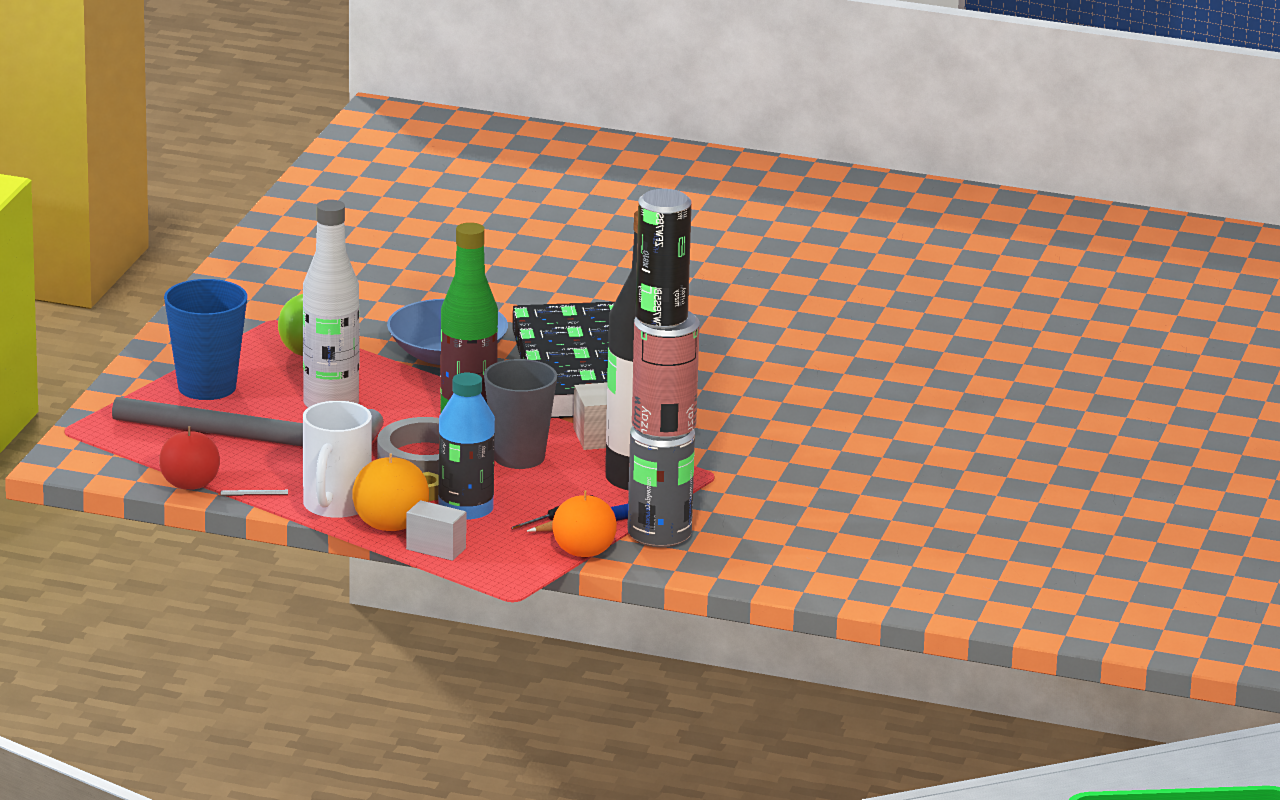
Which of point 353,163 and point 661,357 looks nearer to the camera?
point 661,357

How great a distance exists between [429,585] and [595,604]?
0.222 meters

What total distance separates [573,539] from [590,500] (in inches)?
1.77

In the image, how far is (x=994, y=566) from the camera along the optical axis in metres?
5.310

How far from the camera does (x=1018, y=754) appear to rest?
6.387 metres

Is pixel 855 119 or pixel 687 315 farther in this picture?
pixel 855 119

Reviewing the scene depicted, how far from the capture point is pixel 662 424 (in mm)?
5261

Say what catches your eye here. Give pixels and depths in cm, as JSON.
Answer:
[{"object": "bottle", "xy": [467, 449], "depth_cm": 533.2}, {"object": "mug", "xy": [334, 455], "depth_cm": 533.3}]

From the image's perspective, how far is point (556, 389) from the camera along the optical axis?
18.303 ft

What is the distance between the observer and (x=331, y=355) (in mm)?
5548

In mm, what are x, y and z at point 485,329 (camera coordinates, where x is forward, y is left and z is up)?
(5484, 163, 74)

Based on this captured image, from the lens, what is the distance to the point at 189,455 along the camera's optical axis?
5.377 meters

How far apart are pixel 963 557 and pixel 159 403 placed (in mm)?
882

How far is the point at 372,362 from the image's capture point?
569.1 centimetres

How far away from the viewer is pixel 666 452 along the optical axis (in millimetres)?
5271

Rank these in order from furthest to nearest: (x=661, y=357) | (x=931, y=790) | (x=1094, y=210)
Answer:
(x=1094, y=210)
(x=661, y=357)
(x=931, y=790)

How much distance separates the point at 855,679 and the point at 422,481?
1.319 m

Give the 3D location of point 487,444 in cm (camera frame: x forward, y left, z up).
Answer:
(534.1, 15.7, -4.6)
